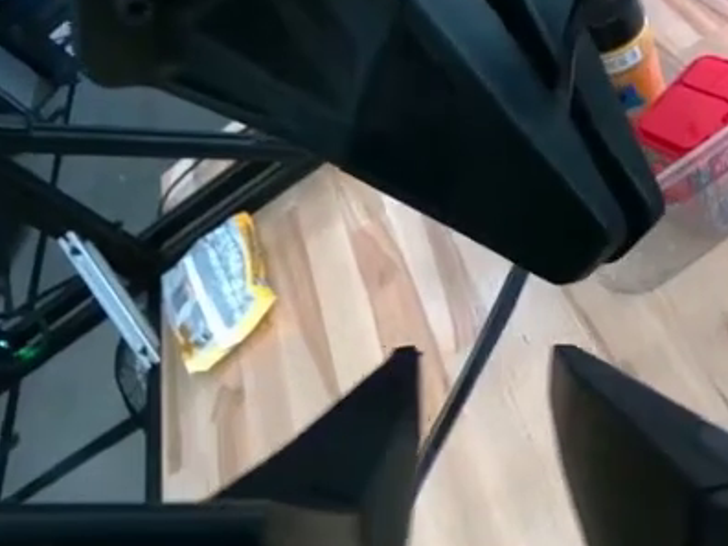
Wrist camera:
### Along the viewing direction, how far away is pixel (67, 372) in centimeters?
241

### At what distance from the camera does pixel (388, 265) appear in centimeters?
50

### So how far away from us is pixel (52, 403) in this picture in centimeters?
236

### What distance separates pixel (89, 488) from pixel (67, 372) in centimeters?
59

### How far does the camera sit from pixel (236, 98) in centimeters?
9

### What's the depth of pixel (89, 488) in this frame in centimeters?
197

